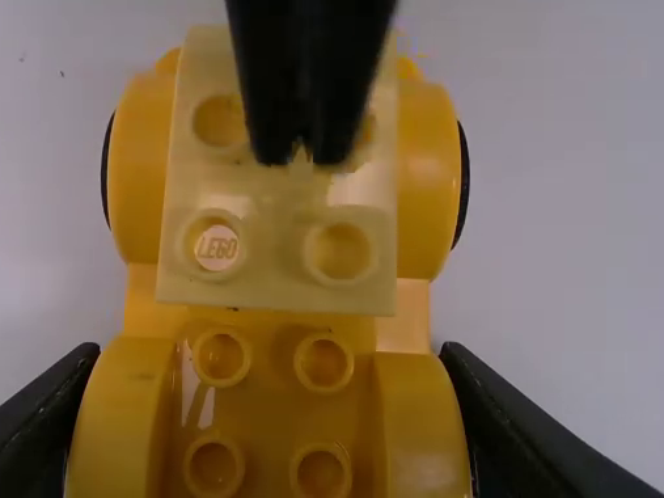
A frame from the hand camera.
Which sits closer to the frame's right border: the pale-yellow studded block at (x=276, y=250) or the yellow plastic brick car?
The pale-yellow studded block.
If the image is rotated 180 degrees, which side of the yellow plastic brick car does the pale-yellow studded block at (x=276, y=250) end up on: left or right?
Left.
